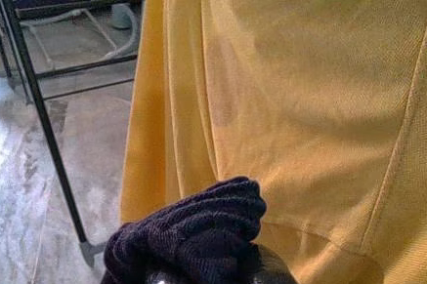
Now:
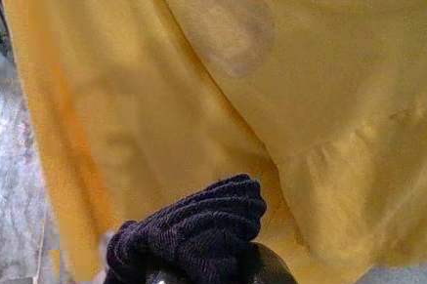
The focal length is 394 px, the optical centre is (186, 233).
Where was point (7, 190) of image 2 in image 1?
[4, 219]
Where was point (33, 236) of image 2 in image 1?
[27, 267]
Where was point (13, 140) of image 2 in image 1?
[14, 169]
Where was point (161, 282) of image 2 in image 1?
on the gripper
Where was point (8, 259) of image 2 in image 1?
out of view
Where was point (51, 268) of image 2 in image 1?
out of view
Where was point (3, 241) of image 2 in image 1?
out of view
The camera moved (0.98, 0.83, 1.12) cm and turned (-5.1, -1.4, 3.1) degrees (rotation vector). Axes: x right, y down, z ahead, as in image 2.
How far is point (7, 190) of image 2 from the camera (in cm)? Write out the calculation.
Match in image 1: (4, 219)
Lens distortion: small
Corrected for the turn = (4, 219) rotated by (5.1, 1.4, -3.1) degrees = (13, 194)
Parallax in x = 13 − 7 = 6 px, too small to triangulate
Depth by eye ≈ 95.4 cm
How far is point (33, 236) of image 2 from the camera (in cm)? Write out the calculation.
Match in image 1: (27, 267)
Lens distortion: small
Corrected for the turn = (27, 267) rotated by (5.1, 1.4, -3.1) degrees = (40, 240)
Parallax in x = 40 − 33 = 7 px, too small to triangulate
Depth by eye ≈ 88.3 cm
